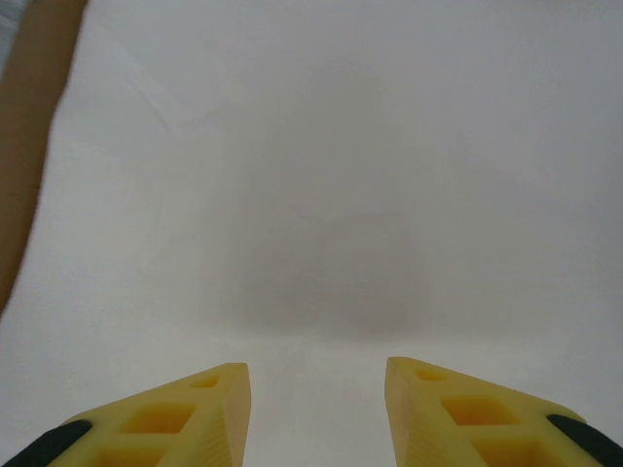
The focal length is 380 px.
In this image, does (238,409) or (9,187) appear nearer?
(238,409)

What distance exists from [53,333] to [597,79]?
195 mm

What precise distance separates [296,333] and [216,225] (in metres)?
0.04

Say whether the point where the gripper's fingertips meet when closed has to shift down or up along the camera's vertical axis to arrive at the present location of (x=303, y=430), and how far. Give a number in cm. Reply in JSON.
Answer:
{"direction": "down", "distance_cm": 2.6}

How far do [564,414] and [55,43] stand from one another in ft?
0.56

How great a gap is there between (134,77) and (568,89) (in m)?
0.14

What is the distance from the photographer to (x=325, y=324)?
0.395 feet

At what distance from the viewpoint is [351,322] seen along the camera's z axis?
120mm

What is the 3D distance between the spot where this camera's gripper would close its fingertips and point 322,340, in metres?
0.03

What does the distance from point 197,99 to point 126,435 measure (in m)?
0.10

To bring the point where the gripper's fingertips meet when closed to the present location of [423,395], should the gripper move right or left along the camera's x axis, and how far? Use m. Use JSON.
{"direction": "right", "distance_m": 0.020}

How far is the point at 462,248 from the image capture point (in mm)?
121

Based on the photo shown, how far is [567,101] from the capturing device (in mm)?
123

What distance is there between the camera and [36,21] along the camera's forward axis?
11.9 centimetres

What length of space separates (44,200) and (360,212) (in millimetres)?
106

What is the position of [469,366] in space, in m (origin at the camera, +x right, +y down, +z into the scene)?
(0.048, 0.041, 0.117)

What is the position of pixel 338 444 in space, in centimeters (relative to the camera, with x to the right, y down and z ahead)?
(0.8, 6.5, 11.6)

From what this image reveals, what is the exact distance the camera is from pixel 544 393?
0.11 meters

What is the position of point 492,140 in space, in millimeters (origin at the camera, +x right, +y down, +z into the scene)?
(59, -31, 124)

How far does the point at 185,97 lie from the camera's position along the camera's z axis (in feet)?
0.43

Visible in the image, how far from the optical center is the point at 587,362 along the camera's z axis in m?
0.12

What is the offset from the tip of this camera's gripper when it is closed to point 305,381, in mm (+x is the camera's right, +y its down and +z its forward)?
(-3, 11, 26)

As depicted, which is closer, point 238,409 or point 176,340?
point 238,409

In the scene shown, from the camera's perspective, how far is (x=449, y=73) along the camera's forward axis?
0.13 metres

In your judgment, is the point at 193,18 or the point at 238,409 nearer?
the point at 238,409
